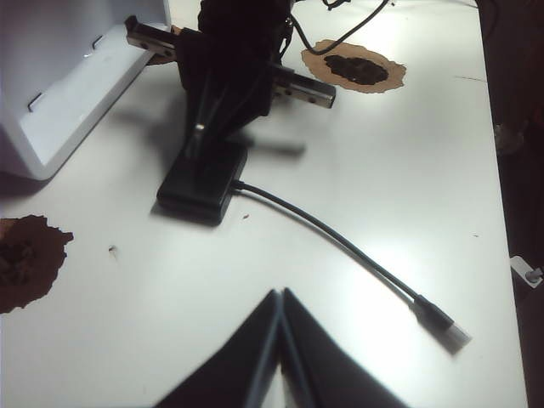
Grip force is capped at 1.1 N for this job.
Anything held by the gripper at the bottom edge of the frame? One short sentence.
No, nothing is visibly held by it.
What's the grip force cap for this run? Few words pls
1.1 N max
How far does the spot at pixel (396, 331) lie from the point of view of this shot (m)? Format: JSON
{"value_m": 0.251}
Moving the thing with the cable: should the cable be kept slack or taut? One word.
Slack
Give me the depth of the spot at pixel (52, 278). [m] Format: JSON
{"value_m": 0.271}
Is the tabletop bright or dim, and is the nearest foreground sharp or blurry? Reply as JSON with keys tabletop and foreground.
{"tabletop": "bright", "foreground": "blurry"}
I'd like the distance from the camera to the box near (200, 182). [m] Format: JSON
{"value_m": 0.291}
